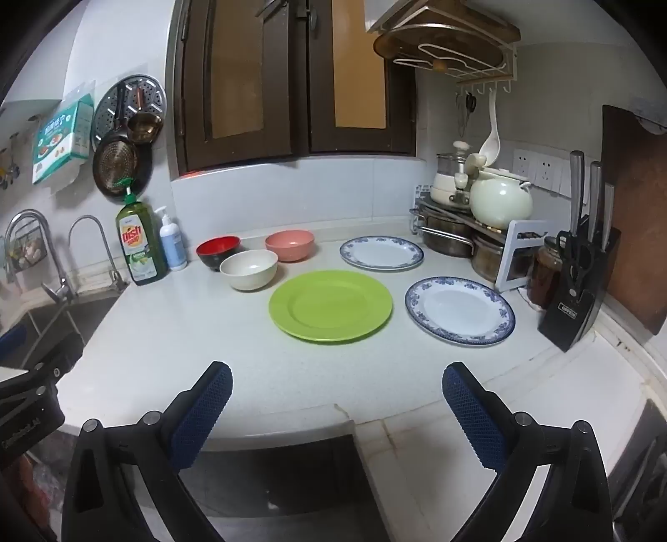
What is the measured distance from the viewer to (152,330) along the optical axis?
0.389 meters

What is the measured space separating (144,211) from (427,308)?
2.222 feet

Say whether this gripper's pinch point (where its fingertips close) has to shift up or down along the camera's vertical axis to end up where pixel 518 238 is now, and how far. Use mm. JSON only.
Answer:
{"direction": "up", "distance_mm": 133}

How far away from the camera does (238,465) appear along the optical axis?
232 mm

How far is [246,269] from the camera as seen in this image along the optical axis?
55.3 centimetres

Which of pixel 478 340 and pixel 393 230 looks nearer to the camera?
pixel 478 340

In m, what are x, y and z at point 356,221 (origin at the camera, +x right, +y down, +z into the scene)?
(0.054, -0.190, 0.735)

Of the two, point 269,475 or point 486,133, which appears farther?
point 486,133

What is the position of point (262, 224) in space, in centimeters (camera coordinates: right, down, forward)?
(-20.8, -17.1, 67.8)

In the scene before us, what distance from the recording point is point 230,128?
1.859 feet

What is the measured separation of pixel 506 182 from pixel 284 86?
545 millimetres

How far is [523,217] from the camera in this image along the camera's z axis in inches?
16.25

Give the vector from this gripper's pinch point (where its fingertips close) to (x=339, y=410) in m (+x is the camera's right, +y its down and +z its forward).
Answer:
(0.001, 0.106, 0.143)

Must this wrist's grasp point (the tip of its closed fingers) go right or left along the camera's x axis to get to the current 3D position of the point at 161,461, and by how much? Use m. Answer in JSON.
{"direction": "left", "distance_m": 0.049}

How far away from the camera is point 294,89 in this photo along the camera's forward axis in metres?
0.549

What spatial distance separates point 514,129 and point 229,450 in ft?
2.880

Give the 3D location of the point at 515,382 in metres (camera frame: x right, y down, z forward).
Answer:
(0.249, 0.135, 0.278)

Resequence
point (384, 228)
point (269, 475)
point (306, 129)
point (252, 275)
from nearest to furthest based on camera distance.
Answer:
point (269, 475), point (252, 275), point (306, 129), point (384, 228)

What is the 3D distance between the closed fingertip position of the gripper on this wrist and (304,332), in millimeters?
255

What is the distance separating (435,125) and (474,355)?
2.177ft

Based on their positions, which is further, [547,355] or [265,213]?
[265,213]

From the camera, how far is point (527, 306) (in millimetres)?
429

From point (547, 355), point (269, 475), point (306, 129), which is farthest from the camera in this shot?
point (306, 129)

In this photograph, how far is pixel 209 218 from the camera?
2.055ft

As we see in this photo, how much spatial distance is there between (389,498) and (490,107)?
743mm

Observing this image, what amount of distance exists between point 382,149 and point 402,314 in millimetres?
546

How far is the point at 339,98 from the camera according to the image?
60.5 cm
